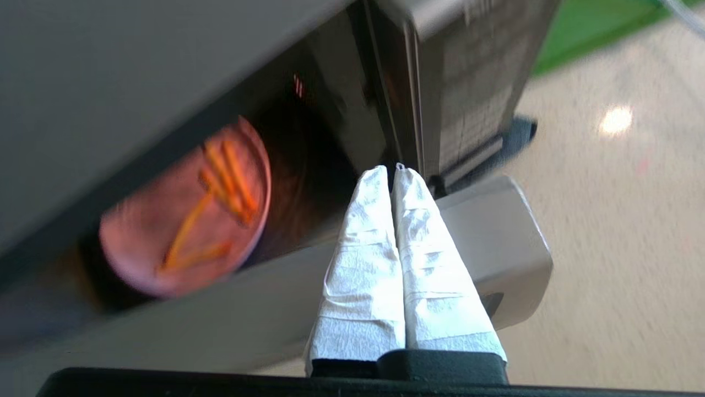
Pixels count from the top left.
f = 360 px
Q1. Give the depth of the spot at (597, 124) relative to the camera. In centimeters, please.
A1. 39.0 cm

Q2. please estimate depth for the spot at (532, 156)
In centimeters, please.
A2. 39.4 cm

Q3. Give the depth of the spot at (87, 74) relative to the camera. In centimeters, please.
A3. 15.2 cm

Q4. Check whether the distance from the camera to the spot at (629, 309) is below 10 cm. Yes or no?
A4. no

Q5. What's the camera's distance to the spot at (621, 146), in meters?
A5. 0.381 m

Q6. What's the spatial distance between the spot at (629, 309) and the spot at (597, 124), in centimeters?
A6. 19.6 cm

